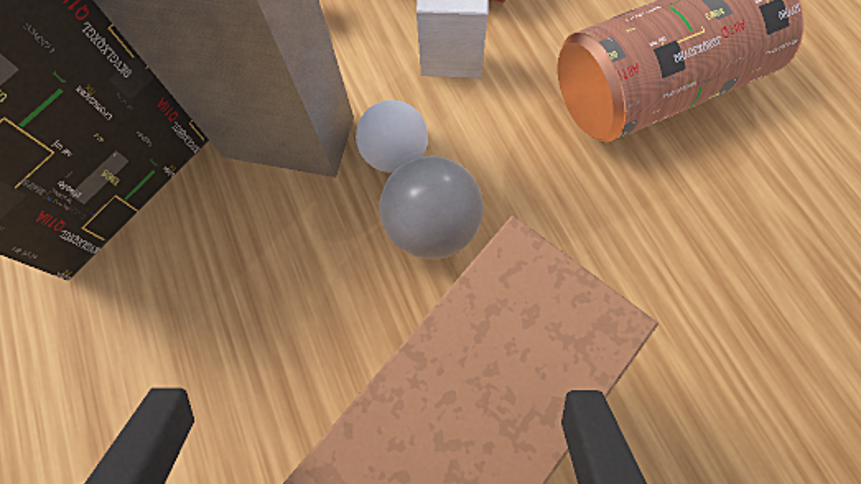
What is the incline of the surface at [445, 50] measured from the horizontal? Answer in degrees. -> 90
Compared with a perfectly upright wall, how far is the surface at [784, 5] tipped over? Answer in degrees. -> 67
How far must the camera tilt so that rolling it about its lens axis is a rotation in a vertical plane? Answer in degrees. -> 71
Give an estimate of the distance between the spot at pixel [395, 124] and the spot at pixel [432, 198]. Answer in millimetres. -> 57
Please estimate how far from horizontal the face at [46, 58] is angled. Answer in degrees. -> 90
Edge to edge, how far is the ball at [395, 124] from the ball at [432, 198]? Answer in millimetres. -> 5
